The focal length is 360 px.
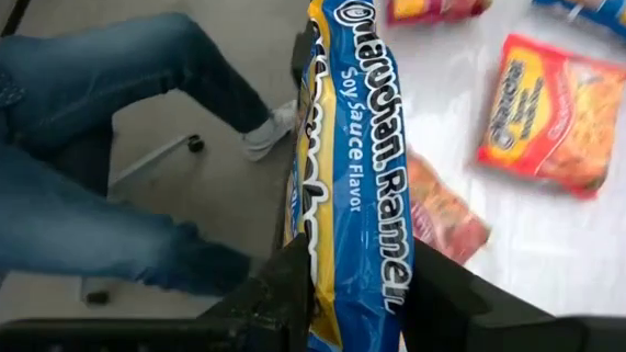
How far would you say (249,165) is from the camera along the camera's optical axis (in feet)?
4.382

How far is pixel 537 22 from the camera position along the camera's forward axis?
0.396 m

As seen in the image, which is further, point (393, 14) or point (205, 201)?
point (205, 201)

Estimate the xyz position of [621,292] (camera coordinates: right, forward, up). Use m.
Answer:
(0.270, 0.306, -0.102)

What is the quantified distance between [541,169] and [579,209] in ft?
0.201

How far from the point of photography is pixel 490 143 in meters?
0.328

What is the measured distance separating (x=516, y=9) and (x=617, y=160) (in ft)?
0.642

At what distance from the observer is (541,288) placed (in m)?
0.314

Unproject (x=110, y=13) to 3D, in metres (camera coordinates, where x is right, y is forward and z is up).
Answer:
(-0.899, 1.569, 0.718)

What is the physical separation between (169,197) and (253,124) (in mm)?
490

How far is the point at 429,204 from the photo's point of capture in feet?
1.026

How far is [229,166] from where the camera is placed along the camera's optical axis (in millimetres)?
1345

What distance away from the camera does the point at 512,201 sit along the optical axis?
0.341 m

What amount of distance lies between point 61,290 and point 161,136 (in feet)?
2.180

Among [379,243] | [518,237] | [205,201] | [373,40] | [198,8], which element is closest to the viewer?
[379,243]

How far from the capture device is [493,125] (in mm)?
334

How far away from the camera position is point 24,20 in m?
1.616

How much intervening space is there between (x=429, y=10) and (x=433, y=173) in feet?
0.596

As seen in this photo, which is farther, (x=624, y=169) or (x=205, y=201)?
(x=205, y=201)

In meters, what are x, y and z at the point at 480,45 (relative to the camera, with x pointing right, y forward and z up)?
(0.186, 0.396, 0.145)

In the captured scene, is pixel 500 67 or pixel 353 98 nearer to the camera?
pixel 353 98

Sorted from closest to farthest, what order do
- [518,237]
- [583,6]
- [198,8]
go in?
[518,237]
[583,6]
[198,8]

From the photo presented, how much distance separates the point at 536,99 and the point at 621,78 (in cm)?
7.6
